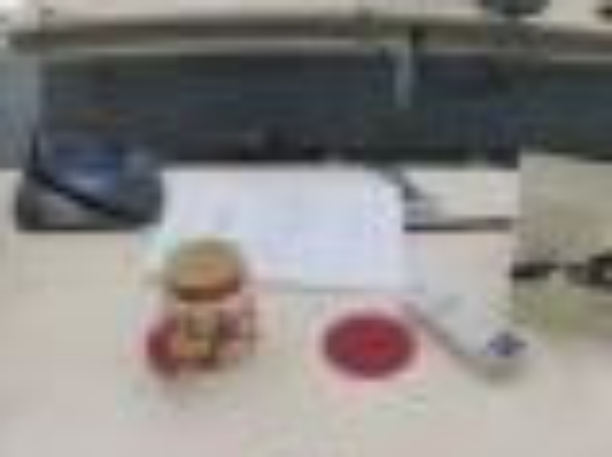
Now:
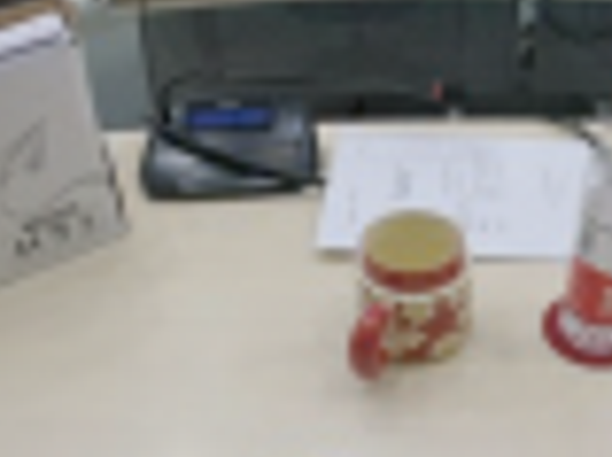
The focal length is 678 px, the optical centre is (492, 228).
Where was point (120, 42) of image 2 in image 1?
[21, 87]
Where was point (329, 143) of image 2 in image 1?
[170, 185]
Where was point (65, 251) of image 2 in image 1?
out of view
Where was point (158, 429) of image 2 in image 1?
[3, 413]
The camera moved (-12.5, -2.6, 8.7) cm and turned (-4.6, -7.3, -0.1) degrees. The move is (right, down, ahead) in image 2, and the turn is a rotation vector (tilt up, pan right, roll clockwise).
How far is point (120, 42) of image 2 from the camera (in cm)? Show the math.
In image 1: (21, 87)
Lens distortion: too large to triangulate
Depth ~ 248.8 cm
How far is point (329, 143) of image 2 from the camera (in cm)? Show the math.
In image 1: (170, 185)
Lens distortion: too large to triangulate
Depth ~ 78.0 cm
